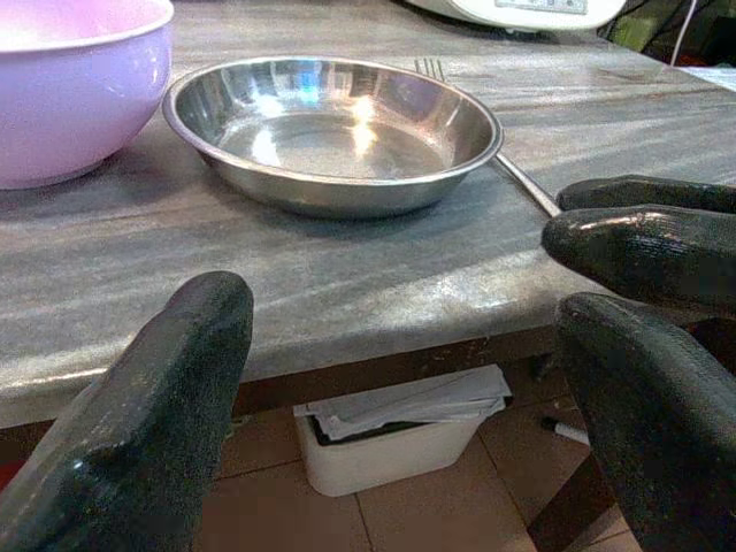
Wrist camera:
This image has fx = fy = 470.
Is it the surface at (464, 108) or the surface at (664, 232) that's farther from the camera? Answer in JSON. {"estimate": "surface at (464, 108)"}
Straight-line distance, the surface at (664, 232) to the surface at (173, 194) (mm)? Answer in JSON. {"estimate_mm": 188}
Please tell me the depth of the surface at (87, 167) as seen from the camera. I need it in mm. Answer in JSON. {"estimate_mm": 190}
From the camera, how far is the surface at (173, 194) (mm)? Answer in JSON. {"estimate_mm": 207}
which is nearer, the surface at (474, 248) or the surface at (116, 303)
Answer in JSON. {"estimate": "surface at (116, 303)"}
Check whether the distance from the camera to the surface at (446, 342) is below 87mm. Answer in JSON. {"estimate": false}
